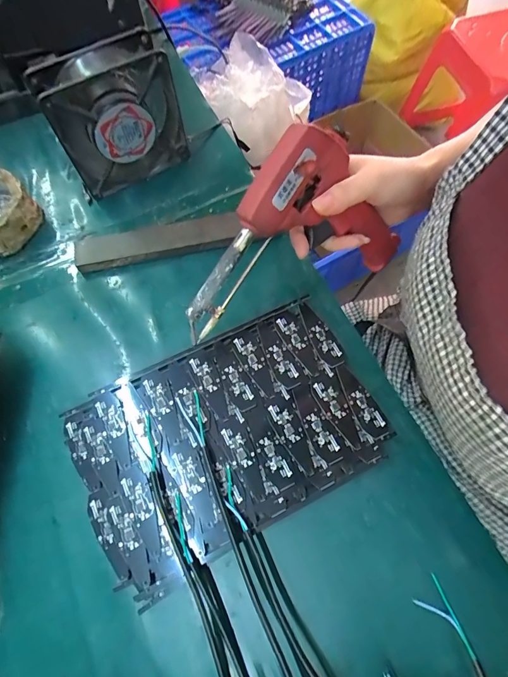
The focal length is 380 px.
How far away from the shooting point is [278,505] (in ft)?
0.957

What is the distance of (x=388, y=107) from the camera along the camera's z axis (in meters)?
1.227

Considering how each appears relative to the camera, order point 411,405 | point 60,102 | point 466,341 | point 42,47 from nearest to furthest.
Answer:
point 466,341
point 60,102
point 411,405
point 42,47

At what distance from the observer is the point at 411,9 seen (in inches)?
44.54

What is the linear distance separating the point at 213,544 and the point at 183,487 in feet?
0.157

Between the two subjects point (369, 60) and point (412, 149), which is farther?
point (412, 149)

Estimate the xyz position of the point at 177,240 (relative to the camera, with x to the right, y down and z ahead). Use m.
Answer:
(-0.077, -0.099, 0.379)

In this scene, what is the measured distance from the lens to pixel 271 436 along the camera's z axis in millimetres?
309

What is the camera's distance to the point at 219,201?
0.416 meters

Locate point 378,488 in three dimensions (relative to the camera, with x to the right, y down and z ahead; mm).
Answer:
(101, 122, 306)

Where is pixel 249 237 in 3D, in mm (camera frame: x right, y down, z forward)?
(-4, -77, 286)

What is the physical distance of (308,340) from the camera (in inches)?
13.39

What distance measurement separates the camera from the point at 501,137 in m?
0.226

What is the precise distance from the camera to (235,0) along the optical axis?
3.487 ft

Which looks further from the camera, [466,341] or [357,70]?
[357,70]

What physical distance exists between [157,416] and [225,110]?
55.2 cm

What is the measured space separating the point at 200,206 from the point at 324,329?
197 millimetres

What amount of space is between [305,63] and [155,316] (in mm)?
1057

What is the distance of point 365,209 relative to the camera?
0.313m

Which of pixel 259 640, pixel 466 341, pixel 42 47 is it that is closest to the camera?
pixel 466 341

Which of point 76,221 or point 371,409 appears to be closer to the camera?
point 371,409

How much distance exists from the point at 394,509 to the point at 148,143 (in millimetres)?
420

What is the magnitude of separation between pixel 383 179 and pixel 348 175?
2.7 centimetres
